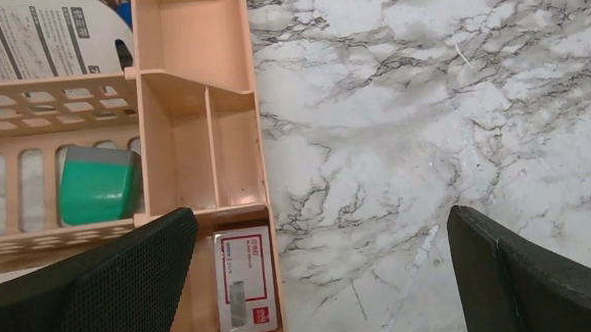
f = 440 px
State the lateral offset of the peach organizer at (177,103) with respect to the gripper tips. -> 9.9 cm to the left
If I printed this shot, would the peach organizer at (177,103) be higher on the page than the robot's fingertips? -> yes
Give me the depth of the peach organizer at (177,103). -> 28.7 cm
